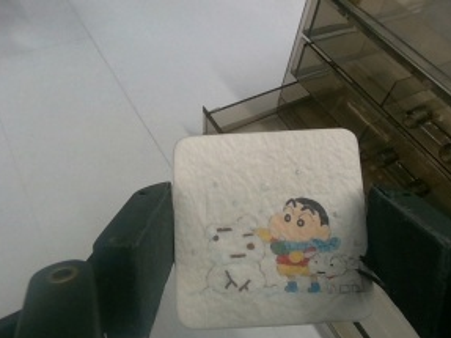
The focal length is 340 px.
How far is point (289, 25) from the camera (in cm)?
36.2
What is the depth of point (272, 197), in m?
0.092
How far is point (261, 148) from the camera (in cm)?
9.5
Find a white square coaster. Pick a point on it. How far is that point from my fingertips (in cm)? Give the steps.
Where the fingertips would meet: pixel (266, 208), depth ≈ 11.2 cm
White square coaster: pixel (269, 200), depth ≈ 9.2 cm
Forward = object depth - fingertip depth = 9.2 - 11.2 = -2.0 cm
Right of the fingertips ≈ -0.1 cm
Down from the fingertips ≈ -0.3 cm
Straight-line distance = √(forward² + right² + down²) = √((-2.0)² + (-0.1)² + (-0.3)²) = 2.0 cm
